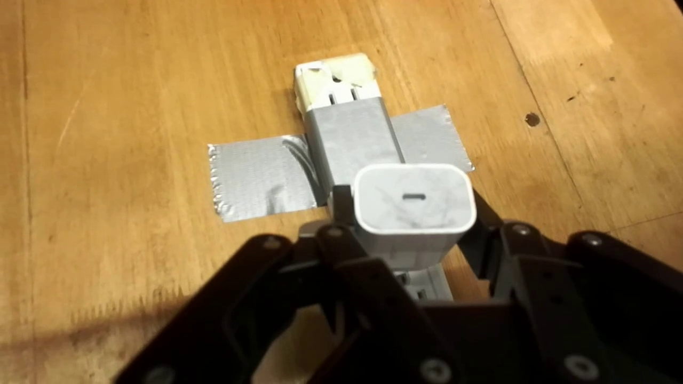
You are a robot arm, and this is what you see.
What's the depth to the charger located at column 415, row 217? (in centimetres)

Roughly 14.0 centimetres.

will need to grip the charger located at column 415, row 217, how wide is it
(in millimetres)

Roughly 44 millimetres.

